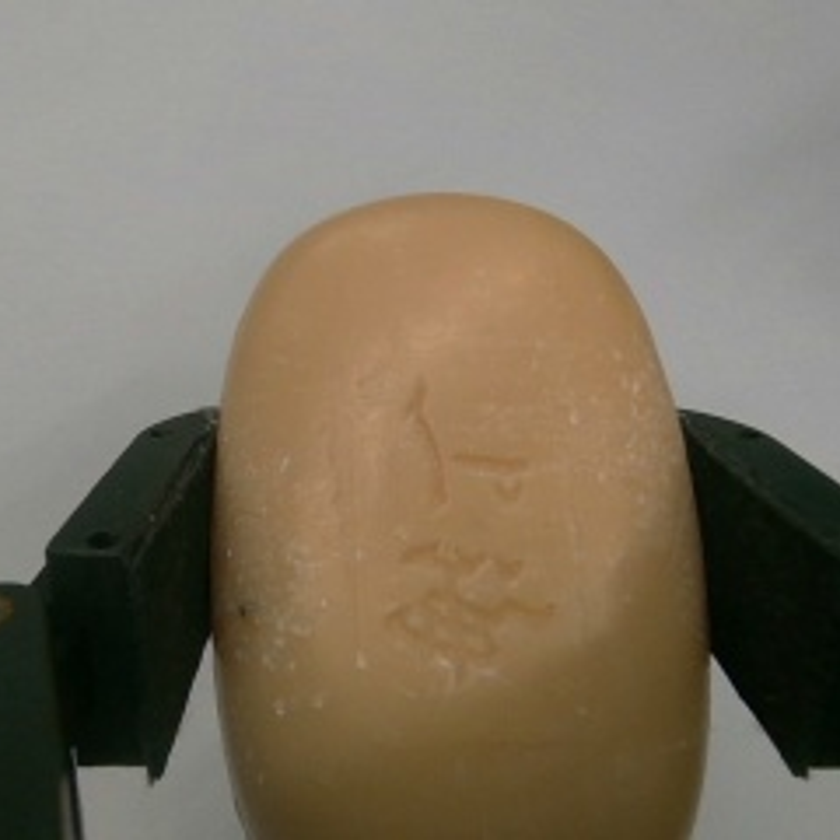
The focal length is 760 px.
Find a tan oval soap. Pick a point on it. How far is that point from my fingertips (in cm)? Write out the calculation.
Where the fingertips would meet: pixel (429, 470), depth ≈ 11.4 cm
Tan oval soap: pixel (463, 649), depth ≈ 7.1 cm
Forward = object depth - fingertip depth = 7.1 - 11.4 = -4.3 cm
Right of the fingertips ≈ 0.0 cm
Down from the fingertips ≈ 1.4 cm
Straight-line distance = sqrt(forward^2 + right^2 + down^2) = sqrt((-4.3)^2 + 0.0^2 + 1.4^2) = 4.5 cm
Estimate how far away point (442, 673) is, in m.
0.070
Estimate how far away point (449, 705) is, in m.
0.070
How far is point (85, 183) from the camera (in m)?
0.266
